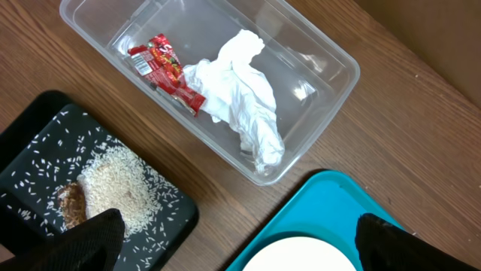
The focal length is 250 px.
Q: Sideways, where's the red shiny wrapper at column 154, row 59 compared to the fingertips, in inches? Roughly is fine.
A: Left: 5 in
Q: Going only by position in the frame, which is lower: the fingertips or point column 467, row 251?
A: Point column 467, row 251
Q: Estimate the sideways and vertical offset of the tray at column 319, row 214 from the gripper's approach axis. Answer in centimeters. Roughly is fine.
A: Right: 12 cm, down: 20 cm
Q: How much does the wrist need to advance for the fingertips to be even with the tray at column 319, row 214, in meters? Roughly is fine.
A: 0.21 m
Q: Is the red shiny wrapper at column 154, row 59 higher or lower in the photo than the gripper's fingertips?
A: Higher
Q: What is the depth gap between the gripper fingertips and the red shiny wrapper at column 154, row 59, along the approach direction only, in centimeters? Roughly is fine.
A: 29 cm
